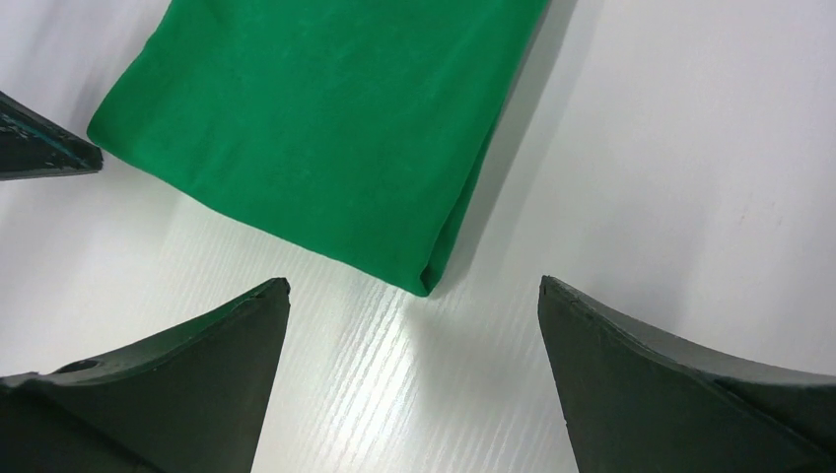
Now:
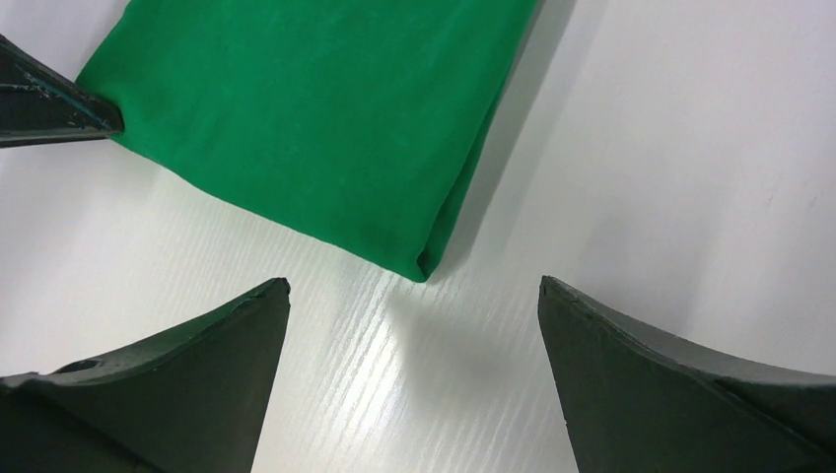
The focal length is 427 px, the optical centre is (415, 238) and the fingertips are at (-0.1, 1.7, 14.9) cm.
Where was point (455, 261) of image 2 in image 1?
[456, 277]
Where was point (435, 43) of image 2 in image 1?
[435, 76]
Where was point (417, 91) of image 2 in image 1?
[419, 119]
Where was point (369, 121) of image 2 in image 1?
[374, 147]
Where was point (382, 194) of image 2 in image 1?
[386, 214]
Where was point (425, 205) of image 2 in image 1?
[427, 224]
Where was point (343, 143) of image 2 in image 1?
[350, 167]
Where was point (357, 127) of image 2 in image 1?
[363, 152]
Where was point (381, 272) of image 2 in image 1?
[386, 287]
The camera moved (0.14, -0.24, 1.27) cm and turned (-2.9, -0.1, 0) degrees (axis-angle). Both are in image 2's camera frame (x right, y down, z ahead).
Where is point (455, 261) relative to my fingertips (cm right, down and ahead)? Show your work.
In image 1: (456, 277)
Lens distortion: small
Corrected for the turn = (456, 277) rotated by (2.9, 0.1, 0) degrees = (457, 255)
Shift in y = 255 - 261 = -6 px, too small to triangulate
Estimated depth ≈ 18.6 cm
Right of the camera = (x - centre x) * depth / focal length = (455 - 415) * 18.6 / 427 = 1.7 cm
Down from the camera = (y - centre y) * depth / focal length = (261 - 238) * 18.6 / 427 = 1.0 cm
Offset = (right, down, depth) - fingertips = (1.7, 1.0, 18.6) - (-0.1, 1.7, 14.9) = (1.8, -0.7, 3.7) cm
Would the fingertips close on that exact spot? no
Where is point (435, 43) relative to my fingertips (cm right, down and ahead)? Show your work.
In image 1: (435, 76)
Lens distortion: small
Corrected for the turn = (435, 76) rotated by (2.9, 0.1, 0) degrees = (436, 51)
Shift in y = 51 - 43 = 8 px, too small to triangulate
Estimated depth ≈ 19.3 cm
Right of the camera = (x - centre x) * depth / focal length = (435 - 415) * 19.3 / 427 = 0.9 cm
Down from the camera = (y - centre y) * depth / focal length = (43 - 238) * 19.3 / 427 = -8.8 cm
Offset = (right, down, depth) - fingertips = (0.9, -8.8, 19.3) - (-0.1, 1.7, 14.9) = (1.0, -10.5, 4.4) cm
Would the fingertips close on that exact spot? no
